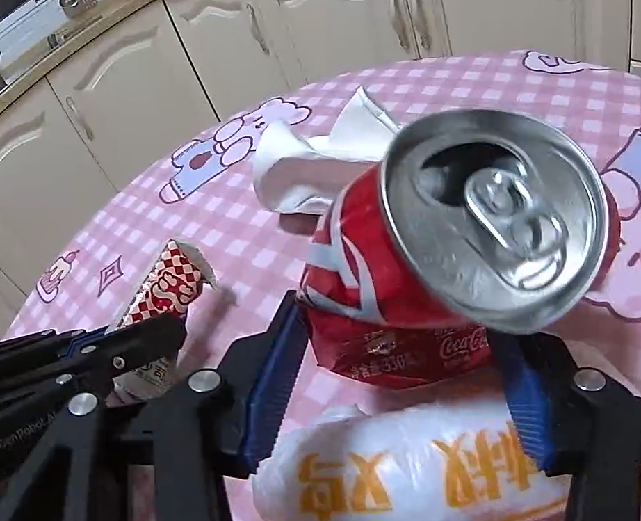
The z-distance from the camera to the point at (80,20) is 1303 mm.
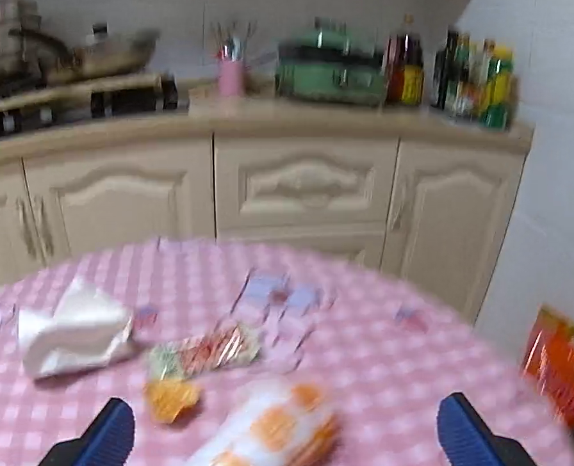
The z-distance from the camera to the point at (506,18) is 911 mm.
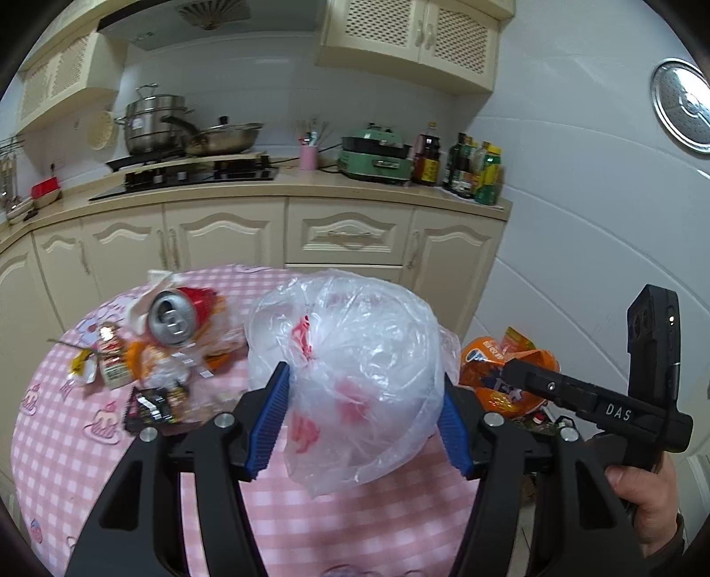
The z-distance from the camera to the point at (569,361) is 660 mm.
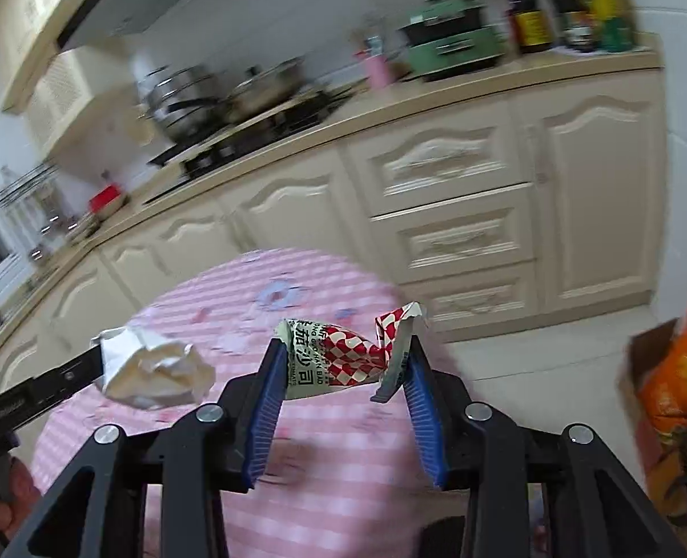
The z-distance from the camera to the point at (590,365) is 827 mm.
